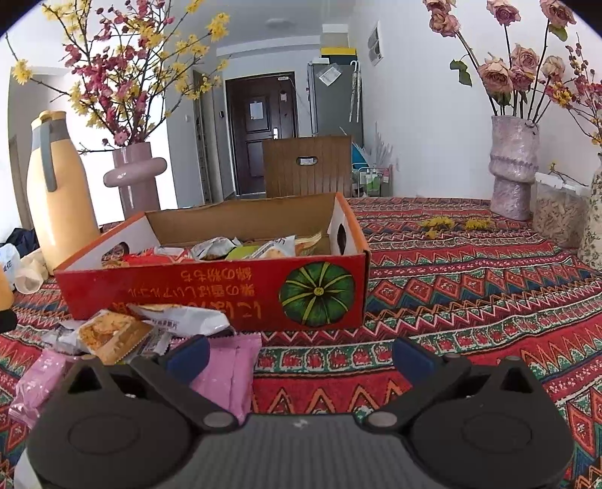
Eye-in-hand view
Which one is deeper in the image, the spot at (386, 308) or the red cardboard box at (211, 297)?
The spot at (386, 308).
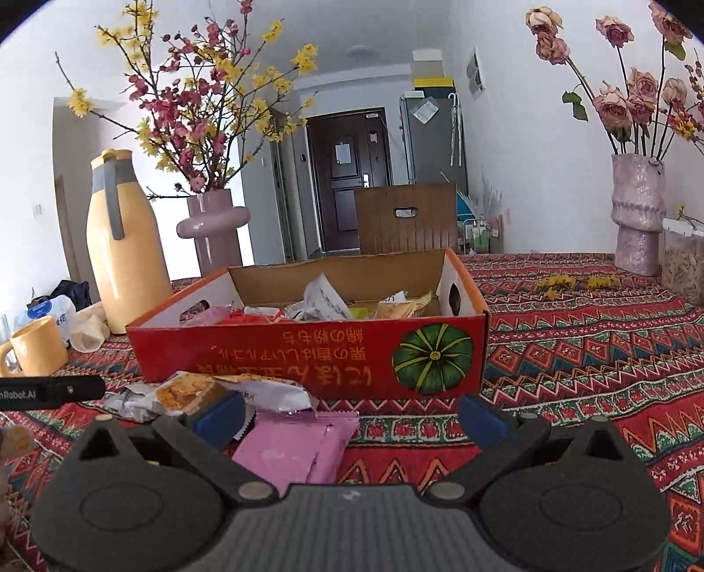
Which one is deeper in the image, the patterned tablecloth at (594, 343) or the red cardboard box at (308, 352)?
The patterned tablecloth.
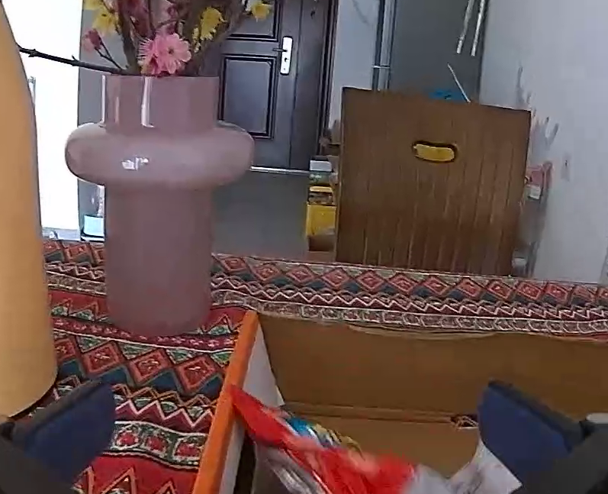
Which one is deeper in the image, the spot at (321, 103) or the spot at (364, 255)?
The spot at (321, 103).
